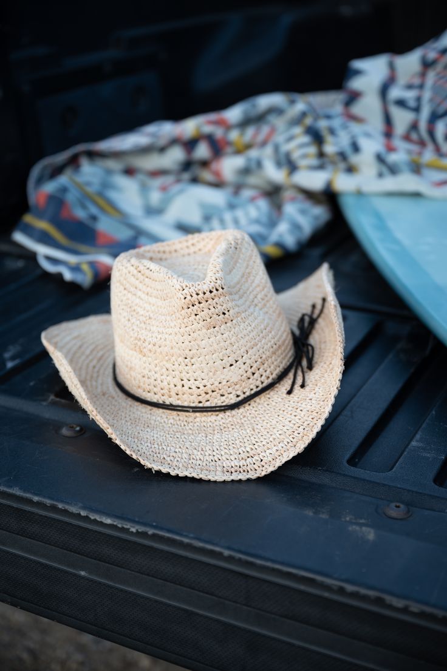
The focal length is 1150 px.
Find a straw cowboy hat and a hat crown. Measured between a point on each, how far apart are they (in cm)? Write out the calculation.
Straw cowboy hat: pixel (205, 359), depth ≈ 122.9 cm
Hat crown: pixel (197, 321), depth ≈ 121.6 cm
Difference across the image ≈ 4.1 cm
Depth difference = 122.9 - 121.6 = 1.3 cm
Total distance = √(difference across the image² + depth difference²) = √(4.1² + 1.3²) = 4.3 cm
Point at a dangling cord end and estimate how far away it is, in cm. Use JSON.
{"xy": [304, 345], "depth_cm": 130.6}
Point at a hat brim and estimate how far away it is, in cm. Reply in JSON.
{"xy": [208, 432], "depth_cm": 122.3}
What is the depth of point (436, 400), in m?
1.327
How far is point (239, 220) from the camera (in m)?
1.864
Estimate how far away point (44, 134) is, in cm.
191.8
